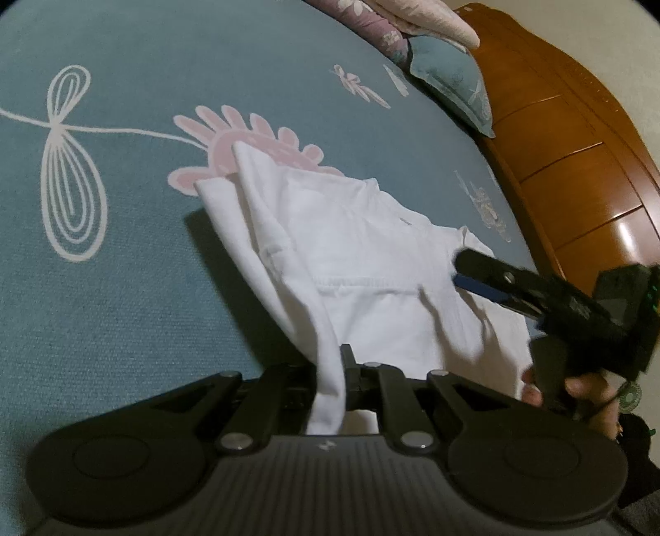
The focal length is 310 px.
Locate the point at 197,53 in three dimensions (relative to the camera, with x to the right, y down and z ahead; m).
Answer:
(-0.105, -0.179, 0.177)

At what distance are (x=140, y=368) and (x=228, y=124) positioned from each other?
15.2 centimetres

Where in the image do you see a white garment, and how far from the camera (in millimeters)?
[354,264], 171 millimeters

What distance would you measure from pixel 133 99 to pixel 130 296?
119mm

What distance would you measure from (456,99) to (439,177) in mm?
540

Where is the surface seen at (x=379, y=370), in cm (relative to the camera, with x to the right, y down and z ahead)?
(1.7, 3.1, 9.5)

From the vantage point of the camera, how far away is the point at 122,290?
3.67 inches

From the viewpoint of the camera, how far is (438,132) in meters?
0.565

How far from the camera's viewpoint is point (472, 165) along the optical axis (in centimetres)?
66.4

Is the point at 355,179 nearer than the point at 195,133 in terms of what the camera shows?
No

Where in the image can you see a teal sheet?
(144,268)

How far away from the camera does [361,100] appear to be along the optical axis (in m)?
0.347

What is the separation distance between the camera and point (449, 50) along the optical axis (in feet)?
2.178

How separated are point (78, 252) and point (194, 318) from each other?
0.054m

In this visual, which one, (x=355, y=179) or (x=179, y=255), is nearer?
(x=179, y=255)

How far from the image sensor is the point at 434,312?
20.7 cm

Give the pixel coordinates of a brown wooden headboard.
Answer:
(578, 144)

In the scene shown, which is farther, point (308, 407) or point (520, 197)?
point (520, 197)

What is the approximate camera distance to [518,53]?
2.630 feet

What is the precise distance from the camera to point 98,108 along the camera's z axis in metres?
0.107
